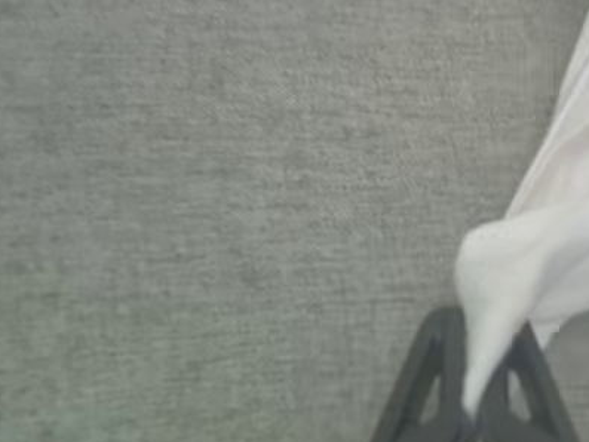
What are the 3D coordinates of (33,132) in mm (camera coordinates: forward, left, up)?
(148, 45, 15)

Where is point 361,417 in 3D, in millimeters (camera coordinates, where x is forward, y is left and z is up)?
(124, -11, -34)

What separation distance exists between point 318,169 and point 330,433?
0.161 ft

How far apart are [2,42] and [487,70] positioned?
9.2cm

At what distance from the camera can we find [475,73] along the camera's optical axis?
150 mm

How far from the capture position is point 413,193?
0.139 meters

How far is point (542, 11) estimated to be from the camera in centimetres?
15.6

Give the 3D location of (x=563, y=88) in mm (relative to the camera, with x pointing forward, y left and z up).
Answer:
(135, -51, 26)

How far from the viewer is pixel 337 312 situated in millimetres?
132

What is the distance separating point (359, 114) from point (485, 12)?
0.038m

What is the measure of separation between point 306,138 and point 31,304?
0.179ft

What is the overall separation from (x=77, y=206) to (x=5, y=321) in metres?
0.022

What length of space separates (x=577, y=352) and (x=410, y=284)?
0.111 feet

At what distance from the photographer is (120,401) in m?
0.128

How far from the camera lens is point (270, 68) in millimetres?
152

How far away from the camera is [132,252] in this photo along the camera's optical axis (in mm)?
138

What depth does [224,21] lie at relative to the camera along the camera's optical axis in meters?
0.157

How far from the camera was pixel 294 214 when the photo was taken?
139mm
